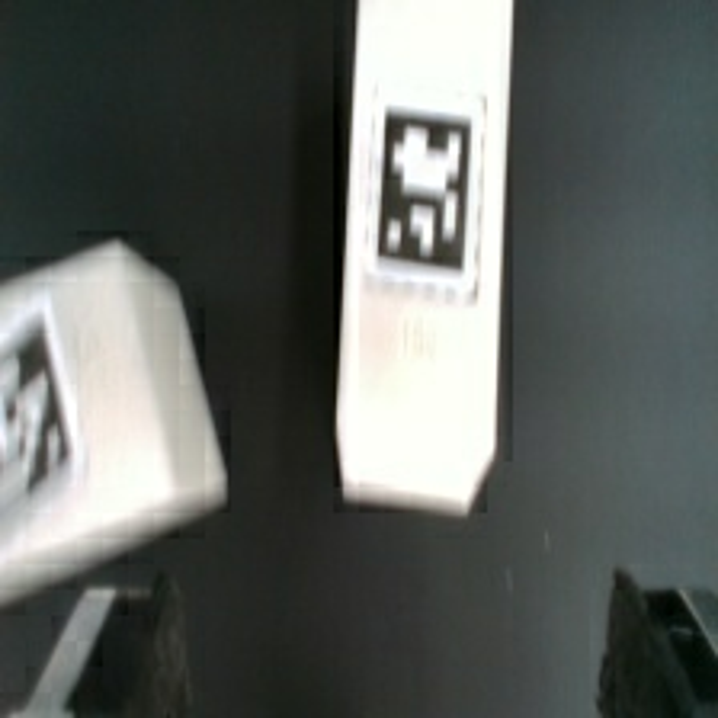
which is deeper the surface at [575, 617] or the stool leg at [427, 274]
the surface at [575, 617]
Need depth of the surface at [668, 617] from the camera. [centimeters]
7.3 cm
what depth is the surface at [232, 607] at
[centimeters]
14.7 cm
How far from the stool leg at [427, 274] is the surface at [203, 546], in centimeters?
8.1 cm
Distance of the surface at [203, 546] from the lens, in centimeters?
14.9 cm
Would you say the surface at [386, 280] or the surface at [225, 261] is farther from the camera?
the surface at [225, 261]
